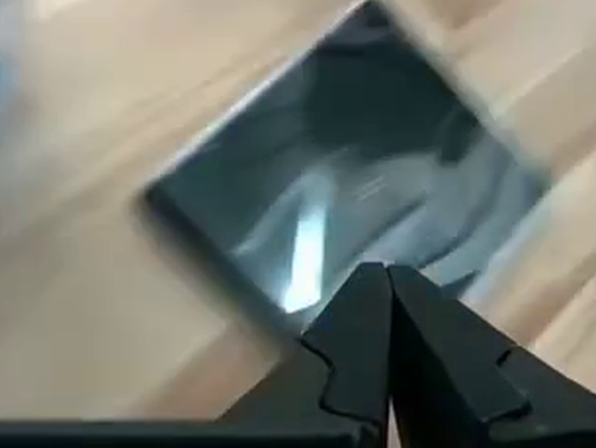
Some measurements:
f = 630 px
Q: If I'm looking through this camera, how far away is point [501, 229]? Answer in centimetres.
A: 28.3 centimetres.
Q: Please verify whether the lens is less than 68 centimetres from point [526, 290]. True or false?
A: True.
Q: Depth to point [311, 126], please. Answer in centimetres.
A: I'd say 26.6 centimetres.
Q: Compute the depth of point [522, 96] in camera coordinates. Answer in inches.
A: It's about 11.9 inches away.
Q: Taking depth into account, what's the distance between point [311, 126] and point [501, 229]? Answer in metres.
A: I'd say 0.098 metres.
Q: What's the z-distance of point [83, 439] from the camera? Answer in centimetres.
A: 3.6 centimetres.
